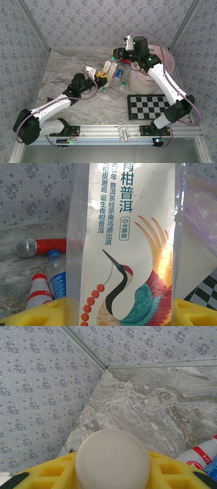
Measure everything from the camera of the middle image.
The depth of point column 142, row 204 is 67 millimeters.
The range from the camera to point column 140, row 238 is 65 millimeters.
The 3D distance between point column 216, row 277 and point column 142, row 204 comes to 727 millimeters.
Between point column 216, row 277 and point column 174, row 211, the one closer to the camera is point column 174, row 211.
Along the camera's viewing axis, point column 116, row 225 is 65 millimeters out.
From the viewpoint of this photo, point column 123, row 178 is 67 millimeters away.
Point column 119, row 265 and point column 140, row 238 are 14 millimeters apart.
